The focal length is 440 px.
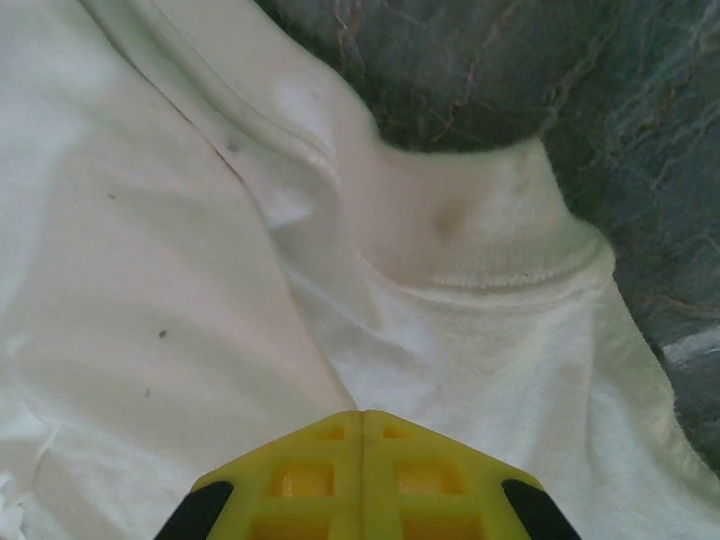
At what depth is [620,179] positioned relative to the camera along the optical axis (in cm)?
8.7

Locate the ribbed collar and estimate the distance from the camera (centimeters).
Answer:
[496, 249], 10.3 centimeters

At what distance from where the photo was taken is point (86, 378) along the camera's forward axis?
8.57 inches

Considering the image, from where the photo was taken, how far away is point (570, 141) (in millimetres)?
88

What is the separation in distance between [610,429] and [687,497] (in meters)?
0.026

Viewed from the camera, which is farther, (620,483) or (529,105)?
(620,483)

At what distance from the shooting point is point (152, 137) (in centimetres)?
13.5

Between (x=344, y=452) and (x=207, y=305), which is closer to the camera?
(x=344, y=452)

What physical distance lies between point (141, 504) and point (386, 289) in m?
0.245

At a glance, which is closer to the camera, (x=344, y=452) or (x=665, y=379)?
(x=344, y=452)

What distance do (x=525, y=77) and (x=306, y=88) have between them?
0.164 feet

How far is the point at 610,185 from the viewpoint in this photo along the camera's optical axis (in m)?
0.088

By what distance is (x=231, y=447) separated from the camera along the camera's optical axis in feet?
0.629

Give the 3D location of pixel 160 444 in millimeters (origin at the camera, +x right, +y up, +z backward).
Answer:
(-103, -90, -219)

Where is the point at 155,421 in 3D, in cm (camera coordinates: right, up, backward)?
(-10.1, -7.5, -21.0)

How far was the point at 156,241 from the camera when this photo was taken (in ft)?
0.500

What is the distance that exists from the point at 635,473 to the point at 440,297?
0.068 metres

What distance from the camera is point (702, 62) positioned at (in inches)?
2.92
